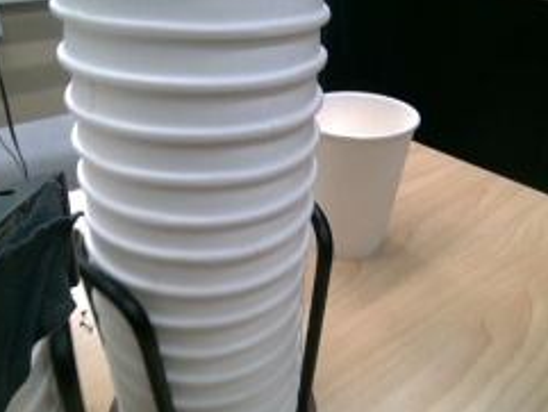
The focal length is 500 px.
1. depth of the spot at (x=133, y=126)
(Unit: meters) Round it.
0.14
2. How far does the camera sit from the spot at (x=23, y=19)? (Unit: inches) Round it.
54
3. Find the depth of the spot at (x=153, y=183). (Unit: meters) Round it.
0.14
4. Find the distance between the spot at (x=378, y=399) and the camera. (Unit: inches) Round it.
11
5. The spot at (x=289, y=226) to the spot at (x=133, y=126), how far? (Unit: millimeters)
63
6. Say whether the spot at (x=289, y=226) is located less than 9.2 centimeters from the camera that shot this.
No.
